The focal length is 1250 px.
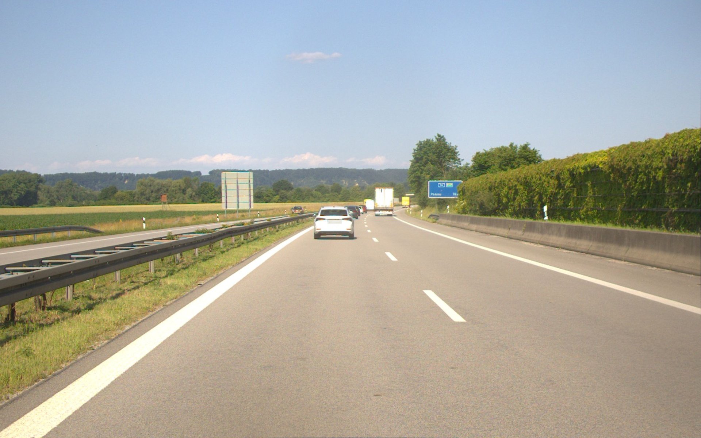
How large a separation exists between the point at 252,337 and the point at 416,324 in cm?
253

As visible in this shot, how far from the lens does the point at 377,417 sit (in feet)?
30.4

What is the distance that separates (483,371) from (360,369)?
1.17 metres

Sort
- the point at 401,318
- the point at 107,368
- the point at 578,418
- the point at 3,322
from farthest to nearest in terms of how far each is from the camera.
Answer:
the point at 401,318, the point at 3,322, the point at 107,368, the point at 578,418

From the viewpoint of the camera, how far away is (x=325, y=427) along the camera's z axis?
8862mm

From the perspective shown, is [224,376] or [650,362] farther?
[650,362]

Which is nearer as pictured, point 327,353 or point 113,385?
point 113,385

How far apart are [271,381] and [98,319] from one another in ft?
18.4

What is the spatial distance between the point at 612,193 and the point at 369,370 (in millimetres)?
36841

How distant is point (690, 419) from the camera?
9.10 m

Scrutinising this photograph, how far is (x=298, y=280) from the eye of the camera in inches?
978

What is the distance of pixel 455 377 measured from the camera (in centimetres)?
1129

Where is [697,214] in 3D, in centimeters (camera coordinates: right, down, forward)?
(991, -1, 3549)

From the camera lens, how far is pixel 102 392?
1039cm

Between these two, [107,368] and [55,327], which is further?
[55,327]

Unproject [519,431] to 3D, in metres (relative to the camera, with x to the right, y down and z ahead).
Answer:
(1.19, 1.49, 8.67)

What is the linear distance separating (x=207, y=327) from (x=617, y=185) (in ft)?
108

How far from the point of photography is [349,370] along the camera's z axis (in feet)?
38.4

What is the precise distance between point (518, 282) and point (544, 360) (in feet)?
39.5

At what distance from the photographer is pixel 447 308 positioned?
18584 millimetres

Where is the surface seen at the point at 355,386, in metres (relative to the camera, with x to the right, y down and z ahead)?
(0.06, 1.48, 10.82)

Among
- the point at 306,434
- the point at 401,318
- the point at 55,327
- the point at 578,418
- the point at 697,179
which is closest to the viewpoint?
the point at 306,434

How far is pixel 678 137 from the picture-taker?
36888 millimetres
